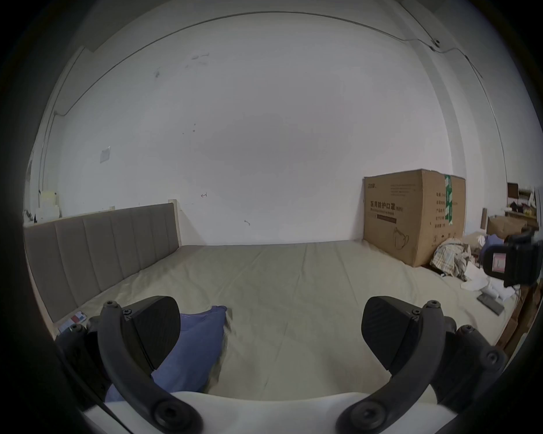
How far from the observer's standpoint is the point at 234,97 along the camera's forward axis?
3.525ft

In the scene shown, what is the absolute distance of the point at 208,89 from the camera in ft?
3.496

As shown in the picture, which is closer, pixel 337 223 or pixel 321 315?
pixel 321 315

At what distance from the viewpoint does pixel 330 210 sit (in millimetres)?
1187

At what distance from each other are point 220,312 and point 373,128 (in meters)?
1.563

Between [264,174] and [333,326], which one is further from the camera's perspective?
[264,174]

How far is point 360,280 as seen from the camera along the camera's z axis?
59.6cm

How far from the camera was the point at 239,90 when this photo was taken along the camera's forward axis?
1063 mm

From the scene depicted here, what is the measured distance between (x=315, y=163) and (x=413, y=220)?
30.07 inches

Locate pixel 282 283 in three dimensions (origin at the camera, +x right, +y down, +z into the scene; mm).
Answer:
(46, 273, 639)

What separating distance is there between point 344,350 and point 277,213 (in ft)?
3.249

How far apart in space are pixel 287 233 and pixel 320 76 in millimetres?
1366

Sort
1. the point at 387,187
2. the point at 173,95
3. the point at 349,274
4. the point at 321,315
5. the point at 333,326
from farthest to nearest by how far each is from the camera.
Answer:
the point at 173,95
the point at 387,187
the point at 349,274
the point at 321,315
the point at 333,326

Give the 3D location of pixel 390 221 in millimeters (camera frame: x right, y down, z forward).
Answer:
(732, 25, 838)

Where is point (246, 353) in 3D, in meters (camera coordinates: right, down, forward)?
(-0.058, 0.324, 0.298)

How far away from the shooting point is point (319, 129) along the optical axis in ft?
3.586

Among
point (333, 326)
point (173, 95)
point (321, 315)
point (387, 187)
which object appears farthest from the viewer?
point (173, 95)

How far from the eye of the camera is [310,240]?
1220 mm

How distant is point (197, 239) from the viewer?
4.069 ft

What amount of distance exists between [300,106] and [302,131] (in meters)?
0.209

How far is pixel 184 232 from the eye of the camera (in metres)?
1.234

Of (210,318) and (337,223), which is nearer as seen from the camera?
(210,318)

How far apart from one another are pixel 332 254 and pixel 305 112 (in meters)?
1.038
